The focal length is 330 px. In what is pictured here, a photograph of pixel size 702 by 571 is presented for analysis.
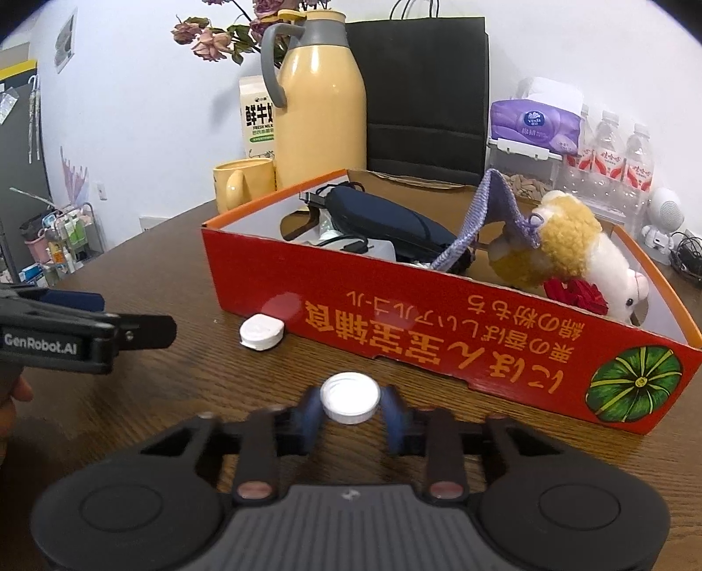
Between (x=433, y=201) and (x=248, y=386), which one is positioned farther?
(x=433, y=201)

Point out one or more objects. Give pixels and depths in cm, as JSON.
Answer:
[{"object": "desk", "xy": [184, 395], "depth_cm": 17.4}, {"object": "red box", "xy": [439, 343], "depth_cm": 16.7}, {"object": "white bottle cap", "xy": [350, 398], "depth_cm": 15.7}]

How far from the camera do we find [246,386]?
182 millimetres

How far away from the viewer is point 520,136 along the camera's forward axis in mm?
365

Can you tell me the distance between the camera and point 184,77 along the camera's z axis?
26.32 inches

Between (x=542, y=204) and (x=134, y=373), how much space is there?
1.019 ft

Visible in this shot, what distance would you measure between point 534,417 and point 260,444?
0.498 feet

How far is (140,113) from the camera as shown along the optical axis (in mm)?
803

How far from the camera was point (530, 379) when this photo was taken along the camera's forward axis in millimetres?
152

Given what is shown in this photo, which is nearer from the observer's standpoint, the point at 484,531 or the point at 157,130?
the point at 484,531

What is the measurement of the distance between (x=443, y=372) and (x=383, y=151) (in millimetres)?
442

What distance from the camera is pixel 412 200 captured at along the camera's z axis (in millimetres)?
354

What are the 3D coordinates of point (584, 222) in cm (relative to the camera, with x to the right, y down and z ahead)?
(15.8, -6.5, 17.4)

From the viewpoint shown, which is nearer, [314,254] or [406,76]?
[314,254]

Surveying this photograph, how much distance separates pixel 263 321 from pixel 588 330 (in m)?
0.191

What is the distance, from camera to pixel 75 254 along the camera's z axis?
1269 mm

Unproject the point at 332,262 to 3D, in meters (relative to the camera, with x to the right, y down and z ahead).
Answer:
(-0.010, -0.028, 0.167)

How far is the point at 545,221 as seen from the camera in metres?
0.184
